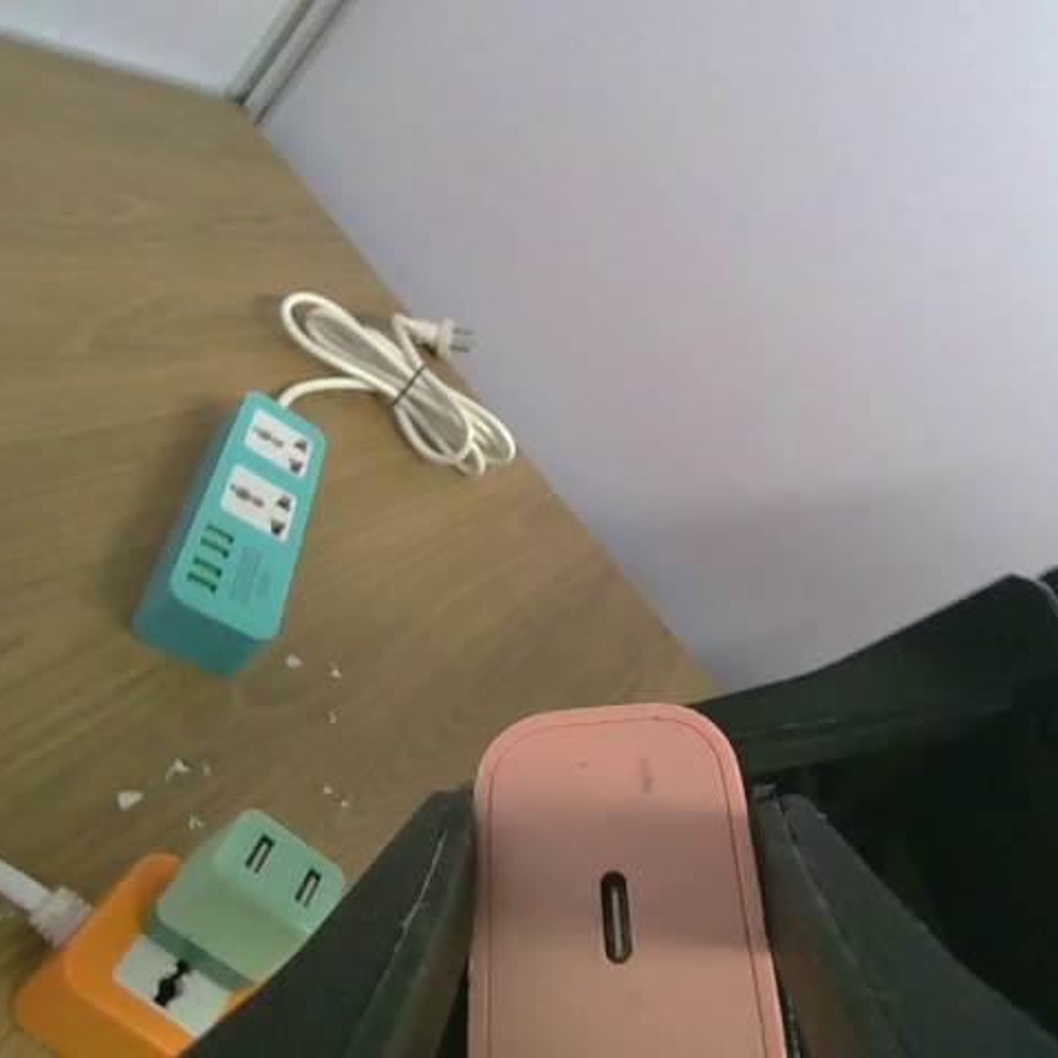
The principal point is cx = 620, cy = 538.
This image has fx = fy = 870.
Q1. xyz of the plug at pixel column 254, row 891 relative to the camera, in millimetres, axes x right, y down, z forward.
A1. (-105, 101, 246)

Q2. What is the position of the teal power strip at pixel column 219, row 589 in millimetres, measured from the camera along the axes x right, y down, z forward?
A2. (-168, 22, 360)

